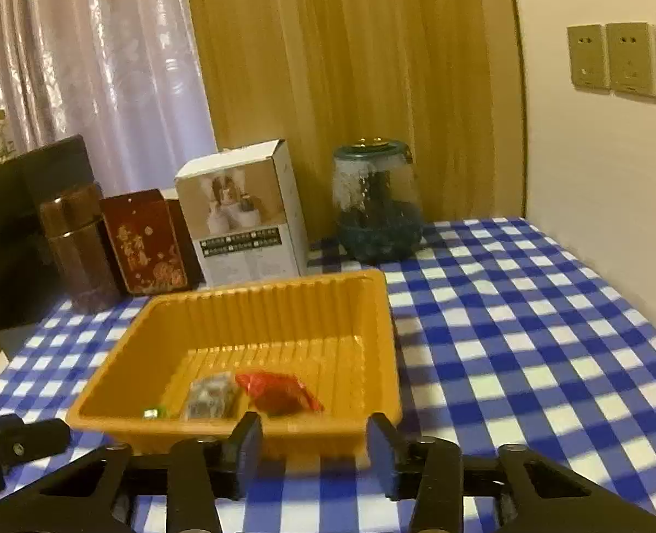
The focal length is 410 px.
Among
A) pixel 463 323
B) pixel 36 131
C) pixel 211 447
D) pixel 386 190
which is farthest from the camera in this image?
pixel 36 131

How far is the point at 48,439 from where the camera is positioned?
15.3 centimetres

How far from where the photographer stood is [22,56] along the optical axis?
3.677 feet

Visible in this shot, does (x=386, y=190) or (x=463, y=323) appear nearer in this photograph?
(x=463, y=323)

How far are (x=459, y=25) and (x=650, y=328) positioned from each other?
51.2cm

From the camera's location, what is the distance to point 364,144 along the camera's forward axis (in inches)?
21.33

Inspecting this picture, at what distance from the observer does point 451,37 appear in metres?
0.56

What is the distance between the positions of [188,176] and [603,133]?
539 mm

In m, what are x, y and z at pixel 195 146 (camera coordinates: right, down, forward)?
(-0.485, -0.457, 1.427)

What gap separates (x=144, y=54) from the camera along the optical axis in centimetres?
126.8

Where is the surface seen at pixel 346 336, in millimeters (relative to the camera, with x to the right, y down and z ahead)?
(20, 75, 436)

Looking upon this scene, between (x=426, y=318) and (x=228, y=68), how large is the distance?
0.46m

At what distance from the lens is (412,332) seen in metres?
0.43

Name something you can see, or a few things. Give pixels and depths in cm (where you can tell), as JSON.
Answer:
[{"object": "clear snack packet", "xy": [210, 397]}, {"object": "red wrapped snack", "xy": [280, 388], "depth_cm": 32.9}, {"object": "small green candy", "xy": [152, 411]}]

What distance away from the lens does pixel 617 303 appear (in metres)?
0.41

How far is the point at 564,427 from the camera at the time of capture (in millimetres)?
277

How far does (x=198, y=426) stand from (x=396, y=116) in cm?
53.4

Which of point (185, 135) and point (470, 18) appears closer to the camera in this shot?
point (470, 18)
